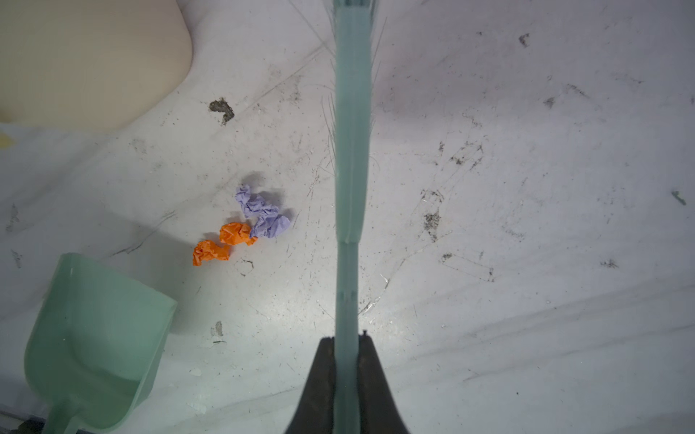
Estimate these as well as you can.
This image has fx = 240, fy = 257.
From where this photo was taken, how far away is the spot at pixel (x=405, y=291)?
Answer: 254 mm
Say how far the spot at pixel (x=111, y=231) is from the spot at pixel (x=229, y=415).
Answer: 270 mm
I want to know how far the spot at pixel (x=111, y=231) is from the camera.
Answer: 318 mm
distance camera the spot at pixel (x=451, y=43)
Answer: 225 mm
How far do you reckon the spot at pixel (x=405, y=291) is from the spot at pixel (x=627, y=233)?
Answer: 198 mm
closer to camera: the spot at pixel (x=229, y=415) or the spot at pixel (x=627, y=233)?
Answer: The spot at pixel (x=627, y=233)
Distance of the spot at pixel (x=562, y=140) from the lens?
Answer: 216 mm
